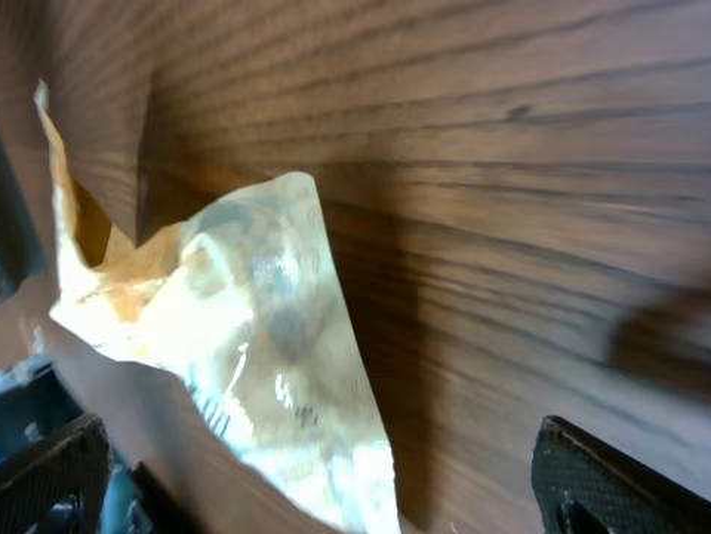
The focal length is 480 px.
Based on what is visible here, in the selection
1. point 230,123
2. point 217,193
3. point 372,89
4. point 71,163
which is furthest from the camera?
point 71,163

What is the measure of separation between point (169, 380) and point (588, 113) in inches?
12.05

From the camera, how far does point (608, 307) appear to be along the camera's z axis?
10.2 cm

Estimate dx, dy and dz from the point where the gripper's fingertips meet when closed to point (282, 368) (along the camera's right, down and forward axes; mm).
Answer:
(-13, -6, 40)

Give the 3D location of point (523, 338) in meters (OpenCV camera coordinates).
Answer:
(0.040, 0.017, 0.118)

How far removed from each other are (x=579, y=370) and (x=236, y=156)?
0.419ft

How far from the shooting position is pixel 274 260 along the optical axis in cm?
13.0

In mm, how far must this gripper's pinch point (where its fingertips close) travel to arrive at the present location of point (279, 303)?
46

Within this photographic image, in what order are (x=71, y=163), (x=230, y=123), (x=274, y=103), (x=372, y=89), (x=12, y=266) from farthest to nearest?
(x=12, y=266) → (x=71, y=163) → (x=230, y=123) → (x=274, y=103) → (x=372, y=89)

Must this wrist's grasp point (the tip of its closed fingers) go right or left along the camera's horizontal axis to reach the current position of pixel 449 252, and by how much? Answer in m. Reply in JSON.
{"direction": "right", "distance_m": 0.031}

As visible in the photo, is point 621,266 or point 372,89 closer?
point 621,266

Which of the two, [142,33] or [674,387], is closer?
[674,387]

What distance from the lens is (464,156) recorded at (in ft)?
0.364

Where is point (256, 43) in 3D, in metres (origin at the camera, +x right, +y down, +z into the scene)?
(-0.030, -0.068, 0.143)

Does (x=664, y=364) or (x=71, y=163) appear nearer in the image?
(x=664, y=364)

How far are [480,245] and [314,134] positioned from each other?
0.059 m

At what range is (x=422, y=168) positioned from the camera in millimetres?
120

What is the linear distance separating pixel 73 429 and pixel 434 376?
9.6cm

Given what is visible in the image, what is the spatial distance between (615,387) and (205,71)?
6.15 inches

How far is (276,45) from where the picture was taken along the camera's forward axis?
0.452 feet

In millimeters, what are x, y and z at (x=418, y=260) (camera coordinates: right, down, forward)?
(17, -2, 132)

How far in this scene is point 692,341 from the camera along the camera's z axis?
0.308ft

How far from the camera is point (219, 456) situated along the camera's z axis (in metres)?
0.306

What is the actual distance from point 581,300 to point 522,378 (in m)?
0.028

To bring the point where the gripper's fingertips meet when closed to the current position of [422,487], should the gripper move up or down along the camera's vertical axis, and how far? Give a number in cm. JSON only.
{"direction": "down", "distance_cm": 4.2}

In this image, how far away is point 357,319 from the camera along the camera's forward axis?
0.158 metres

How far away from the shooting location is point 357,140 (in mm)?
130
